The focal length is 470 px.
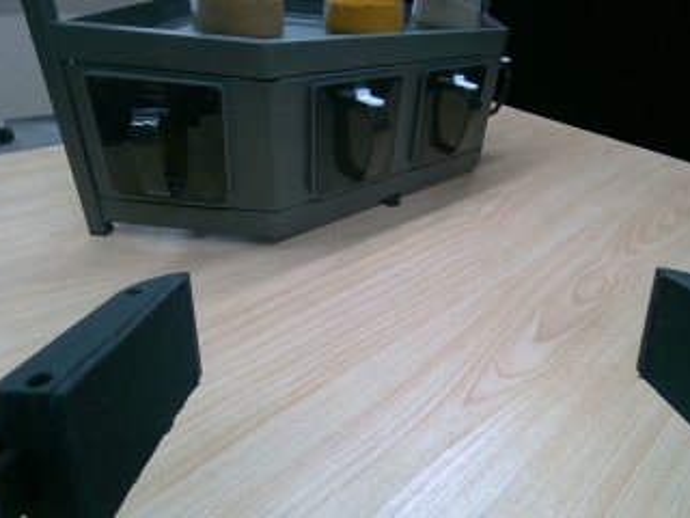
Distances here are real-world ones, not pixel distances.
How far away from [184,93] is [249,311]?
0.155 metres

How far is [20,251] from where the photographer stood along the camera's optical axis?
374 millimetres

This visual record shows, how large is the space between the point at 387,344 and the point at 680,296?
0.728 feet

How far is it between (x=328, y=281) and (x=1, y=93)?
1.499 metres

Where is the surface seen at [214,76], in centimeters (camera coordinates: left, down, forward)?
(8.8, -12.3, 32.0)

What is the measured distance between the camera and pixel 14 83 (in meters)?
1.392

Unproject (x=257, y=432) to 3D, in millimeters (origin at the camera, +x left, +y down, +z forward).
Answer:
(45, 89, 243)

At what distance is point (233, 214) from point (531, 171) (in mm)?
383

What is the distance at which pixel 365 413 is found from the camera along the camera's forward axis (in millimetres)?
256

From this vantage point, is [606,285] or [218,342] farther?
[606,285]

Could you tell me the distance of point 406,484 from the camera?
22.1 cm

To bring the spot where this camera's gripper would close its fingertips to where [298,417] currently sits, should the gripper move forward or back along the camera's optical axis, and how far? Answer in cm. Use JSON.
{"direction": "forward", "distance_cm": 13.9}

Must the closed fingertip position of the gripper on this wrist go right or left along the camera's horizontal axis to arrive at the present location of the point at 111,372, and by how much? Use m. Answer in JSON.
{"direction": "left", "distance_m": 0.049}

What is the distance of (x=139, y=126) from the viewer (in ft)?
1.046

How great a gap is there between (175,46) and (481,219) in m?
0.303

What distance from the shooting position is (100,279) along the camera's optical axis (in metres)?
0.349

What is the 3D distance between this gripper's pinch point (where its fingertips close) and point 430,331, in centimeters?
21.1

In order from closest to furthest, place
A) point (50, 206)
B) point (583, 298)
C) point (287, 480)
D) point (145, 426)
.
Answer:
point (145, 426)
point (287, 480)
point (583, 298)
point (50, 206)

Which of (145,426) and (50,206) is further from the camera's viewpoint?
(50,206)

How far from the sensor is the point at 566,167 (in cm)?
59.7

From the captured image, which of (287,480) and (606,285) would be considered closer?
(287,480)

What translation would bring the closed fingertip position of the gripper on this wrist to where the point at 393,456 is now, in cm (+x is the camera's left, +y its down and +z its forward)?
(-0.9, 9.2, 12.2)

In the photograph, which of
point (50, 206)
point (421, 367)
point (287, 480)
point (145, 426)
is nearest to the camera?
point (145, 426)

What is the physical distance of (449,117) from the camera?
45.3cm

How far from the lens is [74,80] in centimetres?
32.6

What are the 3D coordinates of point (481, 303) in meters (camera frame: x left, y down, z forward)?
(-0.102, 0.033, 0.344)

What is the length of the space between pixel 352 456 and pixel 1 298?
262mm
